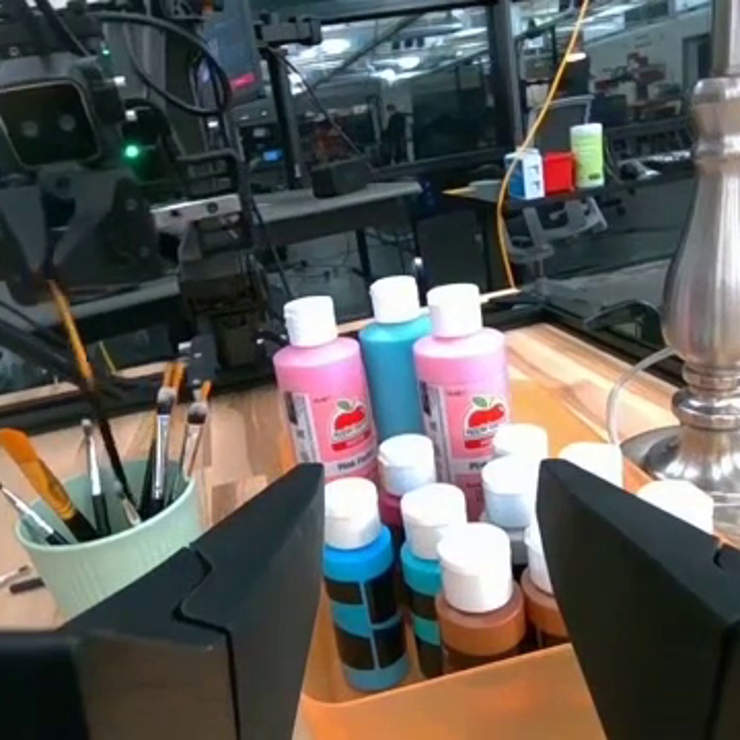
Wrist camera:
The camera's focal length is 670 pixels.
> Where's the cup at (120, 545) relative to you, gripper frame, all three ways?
Left by 12.8 cm; down by 12.4 cm; forward by 15.8 cm.
